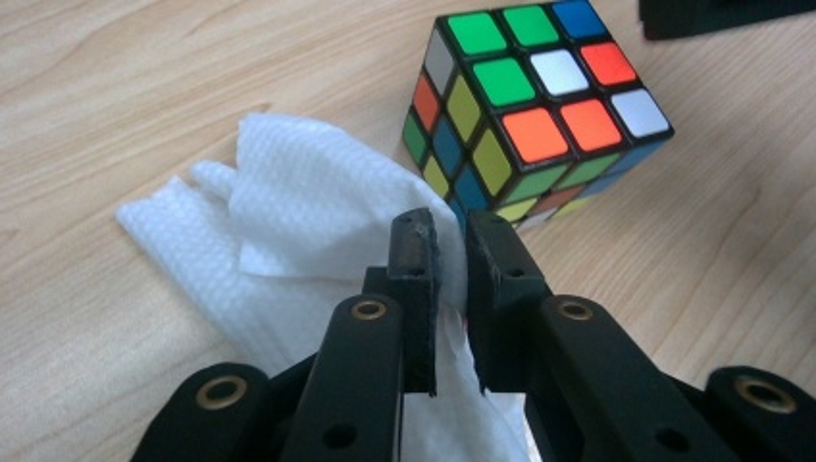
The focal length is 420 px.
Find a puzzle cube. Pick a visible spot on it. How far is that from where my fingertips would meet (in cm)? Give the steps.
Where the fingertips would meet: at (446, 255), depth ≈ 11.2 cm
Puzzle cube: at (535, 120), depth ≈ 10.9 cm
Ahead = object depth - fingertip depth = 10.9 - 11.2 = -0.3 cm
Right of the fingertips ≈ 2.3 cm
Down from the fingertips ≈ -3.6 cm
Distance = √(ahead² + right² + down²) = √((-0.3)² + 2.3² + (-3.6)²) = 4.3 cm
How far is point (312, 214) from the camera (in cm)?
10.2
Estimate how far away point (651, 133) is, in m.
0.12
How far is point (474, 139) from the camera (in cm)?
11.7
